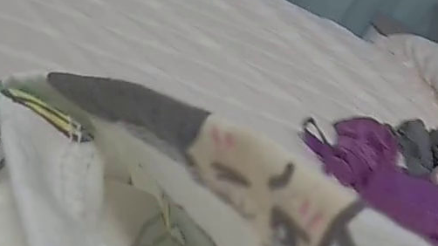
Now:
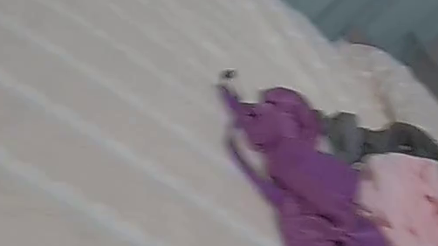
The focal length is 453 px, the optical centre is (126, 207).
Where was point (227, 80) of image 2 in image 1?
[308, 127]
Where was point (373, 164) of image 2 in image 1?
out of view
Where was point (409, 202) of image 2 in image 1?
out of view
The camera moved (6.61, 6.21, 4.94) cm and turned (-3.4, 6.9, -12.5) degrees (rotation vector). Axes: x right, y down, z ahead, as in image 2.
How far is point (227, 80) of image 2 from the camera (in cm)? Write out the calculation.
Match in image 1: (308, 127)
Lens distortion: too large to triangulate
Depth by eye ~ 52.8 cm
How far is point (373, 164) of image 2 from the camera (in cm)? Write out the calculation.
Match in image 1: out of view, so can't triangulate
Depth by eye ~ 53.9 cm
